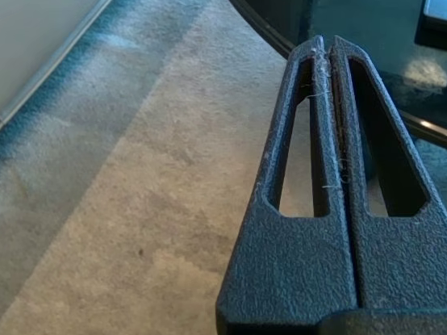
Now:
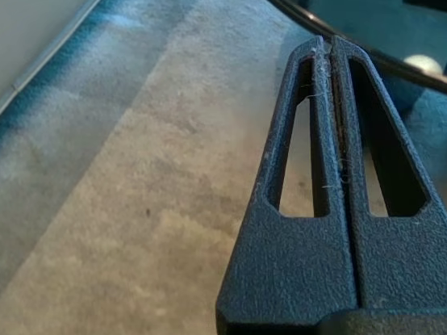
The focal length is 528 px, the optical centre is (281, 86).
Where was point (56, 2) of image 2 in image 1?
[45, 28]
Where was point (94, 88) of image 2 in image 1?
[87, 114]
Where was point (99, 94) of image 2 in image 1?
[92, 121]
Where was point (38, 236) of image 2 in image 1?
[24, 279]
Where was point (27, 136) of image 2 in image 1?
[14, 167]
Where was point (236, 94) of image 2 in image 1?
[236, 122]
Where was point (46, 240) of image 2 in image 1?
[32, 283]
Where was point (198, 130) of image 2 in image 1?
[195, 161]
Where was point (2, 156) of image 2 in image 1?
out of view
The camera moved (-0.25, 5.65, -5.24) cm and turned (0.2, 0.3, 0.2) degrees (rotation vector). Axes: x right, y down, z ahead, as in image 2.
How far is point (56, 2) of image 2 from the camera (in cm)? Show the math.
In image 1: (45, 28)
Lens distortion: small
With the camera's turn undone = (45, 28) rotated by (-0.2, -0.3, -0.2) degrees = (42, 31)
Disparity in y = 31 − 2 = 29 px
Pixels from centre = 31 − 86 = -55 px
Depth = (focal length × move down − pixels from centre × move ahead) ÷ disparity = (528 × 5.65 − (-55) × (-5.24)) ÷ 29 = (2983.2 − 288.2) ÷ 29 = 2695 ÷ 29 = 92.9 cm
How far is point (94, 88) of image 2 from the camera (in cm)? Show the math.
In image 1: (87, 114)
Lens distortion: small
With the camera's turn undone = (87, 114) rotated by (-0.2, -0.3, -0.2) degrees = (84, 117)
Disparity in y = 117 − 88 = 29 px
Pixels from centre = 117 − 86 = 31 px
Depth = (focal length × move down − pixels from centre × move ahead) ÷ disparity = (528 × 5.65 − 31 × (-5.24)) ÷ 29 = (2983.2 − (-162.44)) ÷ 29 = 3145.64 ÷ 29 = 108.5 cm
